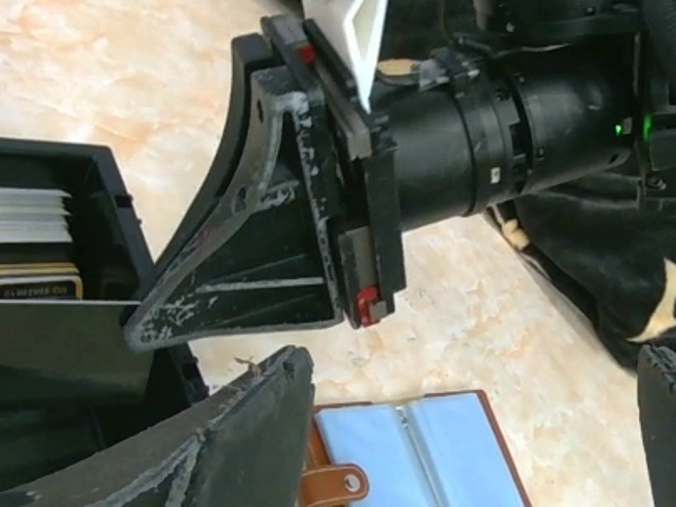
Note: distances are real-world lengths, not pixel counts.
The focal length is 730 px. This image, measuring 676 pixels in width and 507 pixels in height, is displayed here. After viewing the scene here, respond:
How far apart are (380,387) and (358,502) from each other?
0.093 m

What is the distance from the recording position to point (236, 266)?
0.274 metres

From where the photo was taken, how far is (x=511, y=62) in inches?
10.22

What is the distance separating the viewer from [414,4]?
638 mm

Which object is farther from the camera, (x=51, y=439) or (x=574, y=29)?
(x=51, y=439)

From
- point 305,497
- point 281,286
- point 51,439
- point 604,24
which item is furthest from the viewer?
point 305,497

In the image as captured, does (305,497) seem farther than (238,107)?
Yes

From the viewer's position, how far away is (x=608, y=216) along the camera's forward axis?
24.39 inches

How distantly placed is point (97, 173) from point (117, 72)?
198mm

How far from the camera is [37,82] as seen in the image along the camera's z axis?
19.06 inches

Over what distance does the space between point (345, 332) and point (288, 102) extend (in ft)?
0.921

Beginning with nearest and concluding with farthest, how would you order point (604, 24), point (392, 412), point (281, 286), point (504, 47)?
1. point (604, 24)
2. point (504, 47)
3. point (281, 286)
4. point (392, 412)

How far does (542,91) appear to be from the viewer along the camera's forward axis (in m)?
0.256

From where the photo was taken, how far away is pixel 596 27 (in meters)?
0.239

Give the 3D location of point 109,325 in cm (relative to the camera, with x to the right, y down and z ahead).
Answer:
(-8.9, 2.9, 30.8)

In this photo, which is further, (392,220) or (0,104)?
(0,104)

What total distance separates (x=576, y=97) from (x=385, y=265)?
0.308 feet

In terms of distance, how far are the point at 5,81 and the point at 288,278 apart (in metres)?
0.286

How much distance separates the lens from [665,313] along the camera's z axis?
1.992 feet

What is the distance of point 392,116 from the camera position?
0.252 meters

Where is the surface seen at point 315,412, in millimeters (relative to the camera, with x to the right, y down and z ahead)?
(-11, 91, 421)

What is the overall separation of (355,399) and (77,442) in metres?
0.164

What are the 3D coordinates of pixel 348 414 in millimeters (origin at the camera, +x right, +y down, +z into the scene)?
(8, 95, 430)
